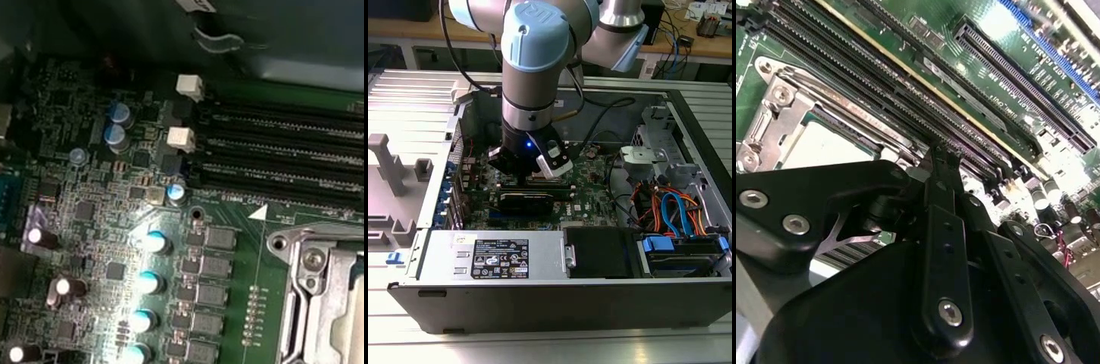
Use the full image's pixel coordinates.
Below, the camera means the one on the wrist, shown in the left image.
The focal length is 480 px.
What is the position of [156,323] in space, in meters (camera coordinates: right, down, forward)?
(-0.009, 0.051, 0.173)

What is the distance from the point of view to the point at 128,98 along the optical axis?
0.199 m

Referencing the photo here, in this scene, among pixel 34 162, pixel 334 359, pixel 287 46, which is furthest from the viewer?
pixel 34 162

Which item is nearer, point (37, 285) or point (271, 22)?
point (271, 22)

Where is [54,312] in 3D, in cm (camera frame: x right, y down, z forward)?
(-4.8, 4.9, 18.1)

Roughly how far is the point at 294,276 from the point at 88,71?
0.116 m

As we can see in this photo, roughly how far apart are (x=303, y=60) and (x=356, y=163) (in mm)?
44

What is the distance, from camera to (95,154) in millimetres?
194

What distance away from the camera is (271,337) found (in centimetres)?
16.7

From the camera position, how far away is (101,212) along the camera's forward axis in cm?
18.8

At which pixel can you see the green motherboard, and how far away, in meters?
[100,222], 0.187 meters

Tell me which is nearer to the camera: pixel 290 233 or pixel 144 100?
pixel 290 233

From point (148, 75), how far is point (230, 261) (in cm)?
8.3

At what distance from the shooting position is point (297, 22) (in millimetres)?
161

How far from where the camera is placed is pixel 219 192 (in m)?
0.184

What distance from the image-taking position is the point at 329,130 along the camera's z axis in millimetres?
182

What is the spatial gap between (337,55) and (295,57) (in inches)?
0.63

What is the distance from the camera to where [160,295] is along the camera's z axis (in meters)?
0.177
